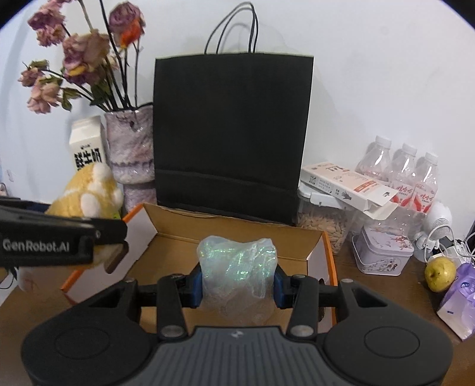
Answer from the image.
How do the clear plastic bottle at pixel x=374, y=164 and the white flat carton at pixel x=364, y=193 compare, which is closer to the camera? The white flat carton
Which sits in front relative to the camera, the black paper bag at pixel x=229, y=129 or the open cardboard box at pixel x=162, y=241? The black paper bag
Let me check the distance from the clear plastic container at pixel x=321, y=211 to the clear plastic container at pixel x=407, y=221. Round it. 21 cm
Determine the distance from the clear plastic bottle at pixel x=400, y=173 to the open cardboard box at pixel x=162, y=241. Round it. 48 cm
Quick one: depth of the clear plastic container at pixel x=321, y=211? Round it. 35 cm
